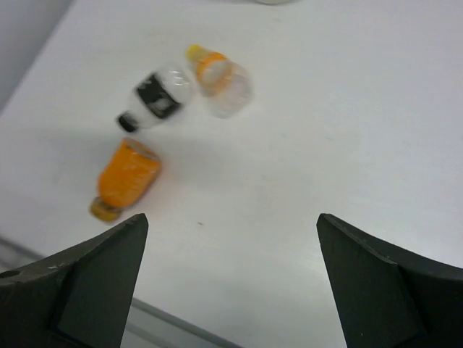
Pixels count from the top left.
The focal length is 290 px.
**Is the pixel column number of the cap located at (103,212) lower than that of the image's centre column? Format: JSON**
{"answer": "yes"}

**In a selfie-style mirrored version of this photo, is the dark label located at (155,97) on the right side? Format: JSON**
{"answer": "yes"}

